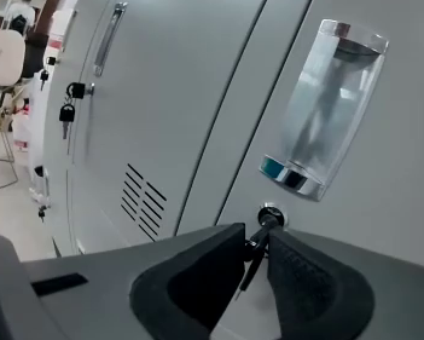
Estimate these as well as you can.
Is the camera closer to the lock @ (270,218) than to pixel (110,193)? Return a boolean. true
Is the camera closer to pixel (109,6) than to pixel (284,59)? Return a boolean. false
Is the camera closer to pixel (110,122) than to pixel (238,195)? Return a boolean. false
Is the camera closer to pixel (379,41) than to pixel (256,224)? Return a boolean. true
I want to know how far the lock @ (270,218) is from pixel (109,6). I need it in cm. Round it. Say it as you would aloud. thirty-six centimetres
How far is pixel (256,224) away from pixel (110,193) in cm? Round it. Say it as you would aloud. nineteen centimetres
